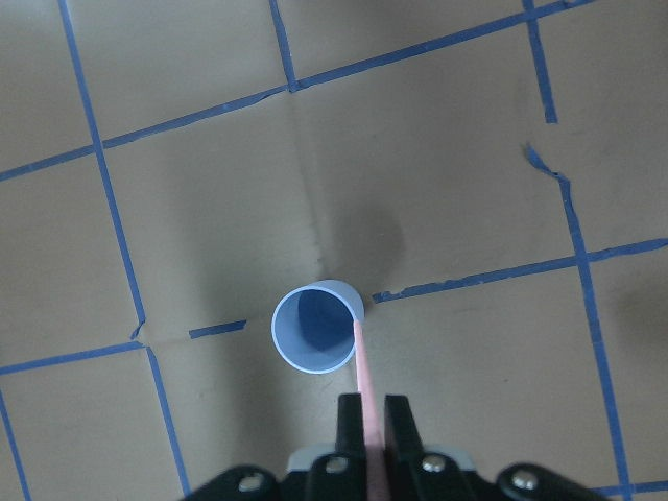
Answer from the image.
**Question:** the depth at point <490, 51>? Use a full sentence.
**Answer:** Point <490, 51> appears at a camera distance of 46.8 cm.

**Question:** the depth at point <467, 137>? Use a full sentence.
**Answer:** Point <467, 137> appears at a camera distance of 48.0 cm.

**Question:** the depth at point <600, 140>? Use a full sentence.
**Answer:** Point <600, 140> appears at a camera distance of 45.6 cm.

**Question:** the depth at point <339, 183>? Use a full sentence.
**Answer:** Point <339, 183> appears at a camera distance of 51.1 cm.

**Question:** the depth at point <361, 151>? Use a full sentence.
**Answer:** Point <361, 151> appears at a camera distance of 50.3 cm.

